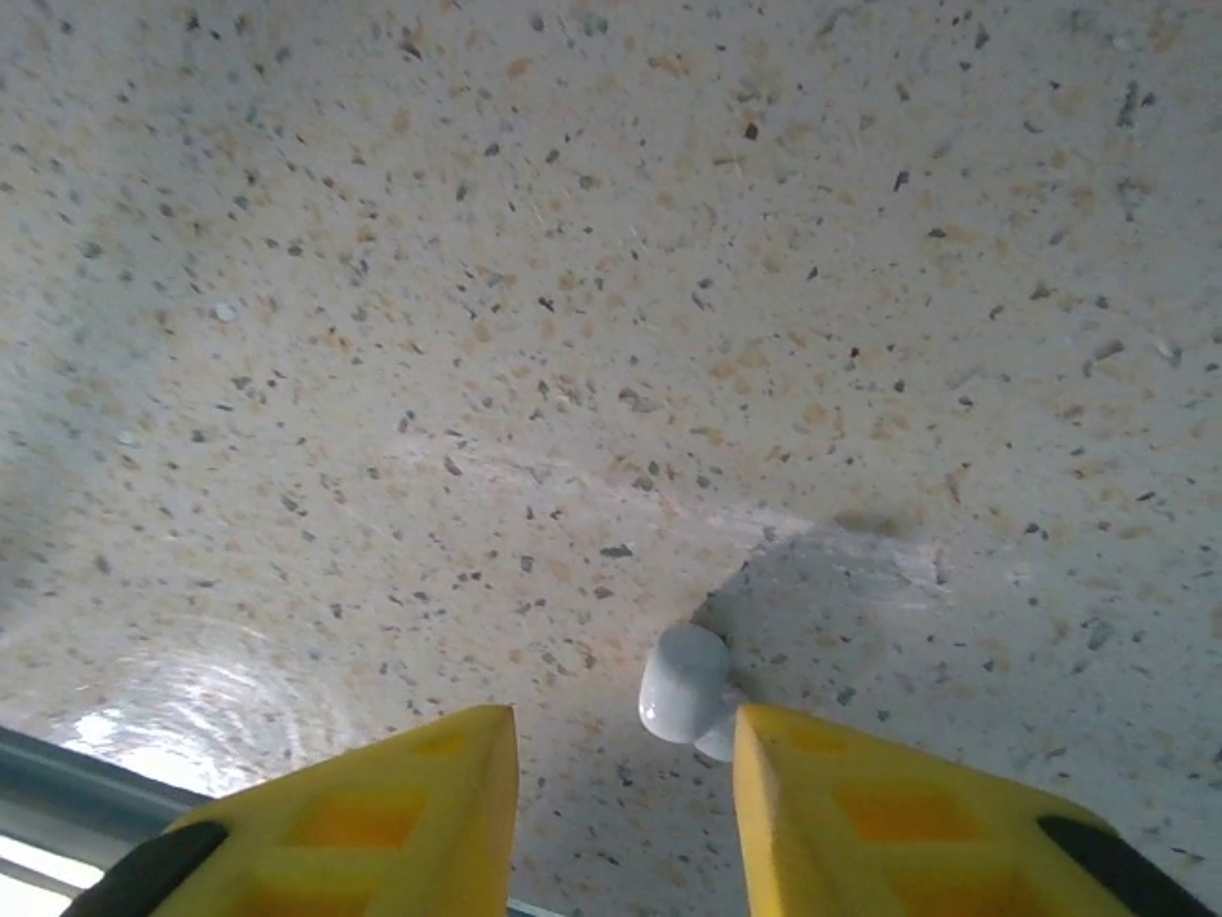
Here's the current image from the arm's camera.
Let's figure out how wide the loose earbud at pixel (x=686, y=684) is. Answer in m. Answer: Approximately 0.019 metres.
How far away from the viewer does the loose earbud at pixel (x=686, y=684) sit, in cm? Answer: 13.1 centimetres, roughly.
